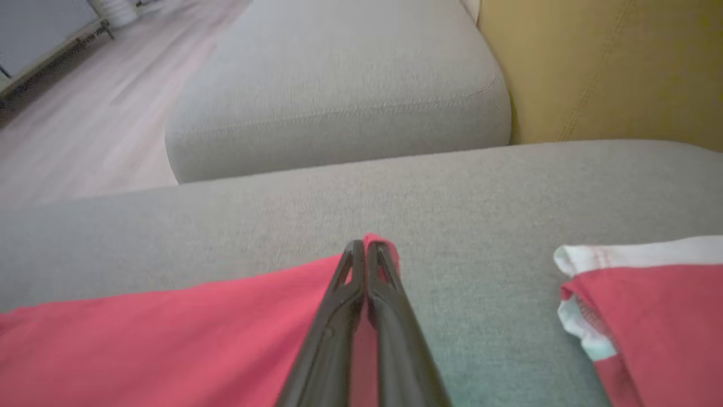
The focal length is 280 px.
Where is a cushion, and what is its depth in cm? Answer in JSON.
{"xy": [340, 81], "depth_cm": 39.4}
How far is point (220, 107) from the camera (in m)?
0.414
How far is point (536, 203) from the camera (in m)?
0.201
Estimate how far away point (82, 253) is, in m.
0.232
